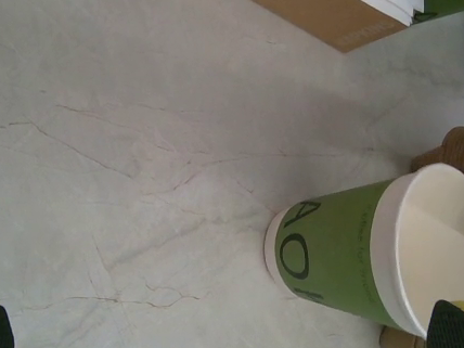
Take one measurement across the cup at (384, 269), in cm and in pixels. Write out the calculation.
Real size ≈ 7.1 cm
Edge pixels: (361, 187), (401, 328)
Size in the image = sqrt((401 - 361)^2 + (328 - 187)^2) = 147 px
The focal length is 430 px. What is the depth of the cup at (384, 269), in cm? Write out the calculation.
Distance = focal length * real size / size in the image = 430 * 7.1 / 147 = 20.8 cm
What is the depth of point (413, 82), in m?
0.390
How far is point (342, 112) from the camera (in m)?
0.335
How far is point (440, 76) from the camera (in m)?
0.416
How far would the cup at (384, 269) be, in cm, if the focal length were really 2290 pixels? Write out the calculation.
Distance = focal length * real size / size in the image = 2290 * 7.1 / 147 = 110.6 cm
